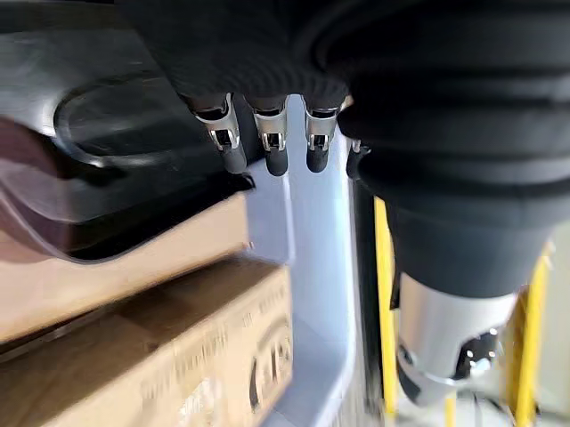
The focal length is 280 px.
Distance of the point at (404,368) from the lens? 83 millimetres
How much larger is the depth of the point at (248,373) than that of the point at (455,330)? 173 millimetres
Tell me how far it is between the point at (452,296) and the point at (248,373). 221 millimetres
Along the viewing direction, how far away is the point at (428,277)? 66 millimetres
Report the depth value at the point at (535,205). 50 millimetres
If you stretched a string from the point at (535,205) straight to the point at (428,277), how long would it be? 25 millimetres
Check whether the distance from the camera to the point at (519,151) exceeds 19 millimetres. yes
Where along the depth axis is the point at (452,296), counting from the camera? 65 millimetres
